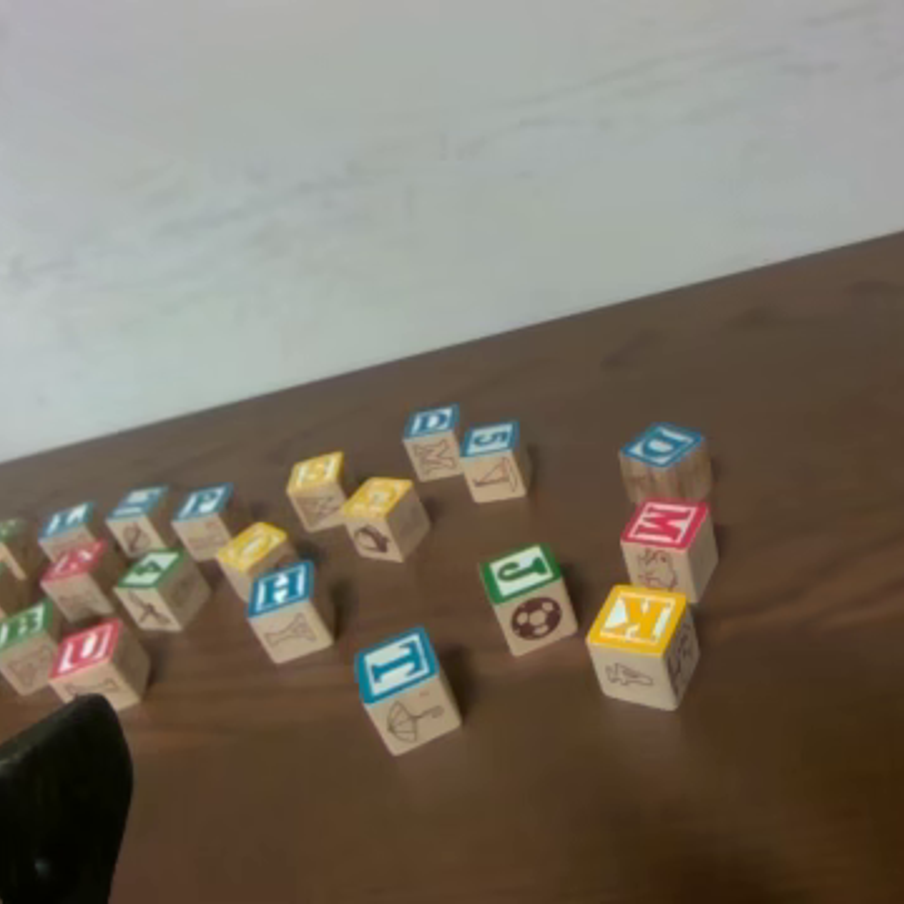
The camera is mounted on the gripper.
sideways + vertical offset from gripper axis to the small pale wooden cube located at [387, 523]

left: 6 centimetres, down: 13 centimetres

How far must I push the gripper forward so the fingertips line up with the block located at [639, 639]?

approx. 16 centimetres

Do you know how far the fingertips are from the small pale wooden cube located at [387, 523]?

approx. 32 centimetres

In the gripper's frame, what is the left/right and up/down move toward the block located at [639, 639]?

right: 4 centimetres, down: 11 centimetres

